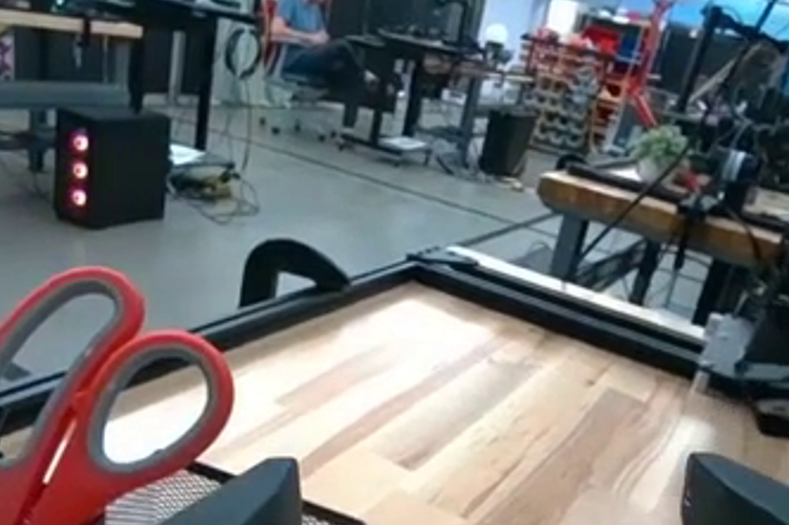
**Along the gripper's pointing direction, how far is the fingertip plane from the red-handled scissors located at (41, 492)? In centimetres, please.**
Close to 9.9 cm.

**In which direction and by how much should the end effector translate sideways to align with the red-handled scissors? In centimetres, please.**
12.5 cm to the left or so.

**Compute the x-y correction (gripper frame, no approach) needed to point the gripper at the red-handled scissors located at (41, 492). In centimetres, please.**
You'd move 12.5 cm to the left and 5.7 cm down.

